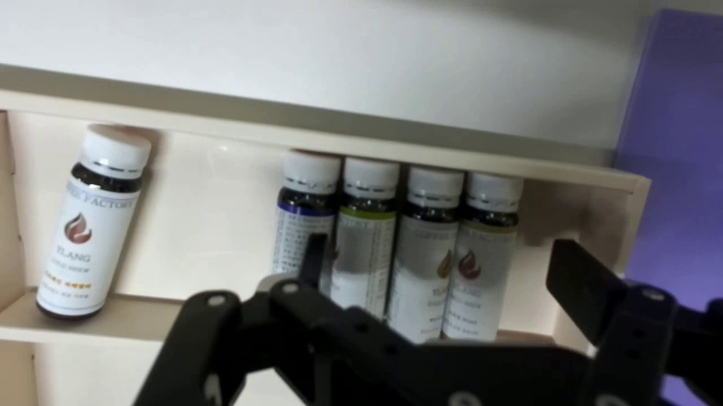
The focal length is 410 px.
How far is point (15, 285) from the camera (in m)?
0.178
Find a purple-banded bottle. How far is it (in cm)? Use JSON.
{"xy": [305, 220], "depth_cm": 16.3}
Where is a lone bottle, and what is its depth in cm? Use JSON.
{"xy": [91, 225], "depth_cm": 16.1}
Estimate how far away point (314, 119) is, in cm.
17.6
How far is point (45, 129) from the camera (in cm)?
17.0
